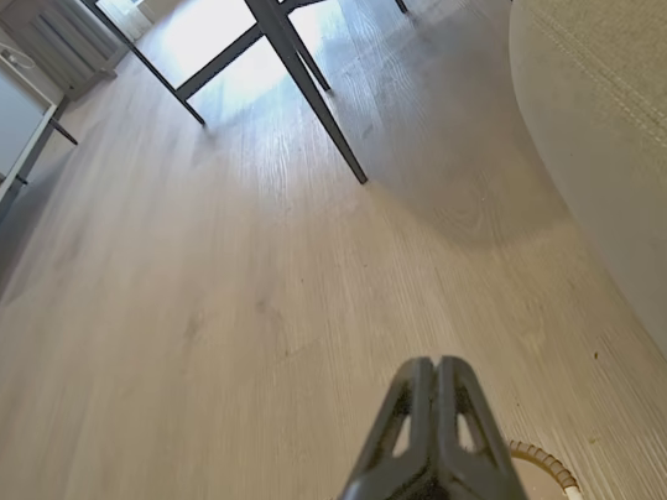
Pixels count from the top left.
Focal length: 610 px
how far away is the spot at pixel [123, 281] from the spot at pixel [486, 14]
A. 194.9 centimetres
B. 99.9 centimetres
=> B
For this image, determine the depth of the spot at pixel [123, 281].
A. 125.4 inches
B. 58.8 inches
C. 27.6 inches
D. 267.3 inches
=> B
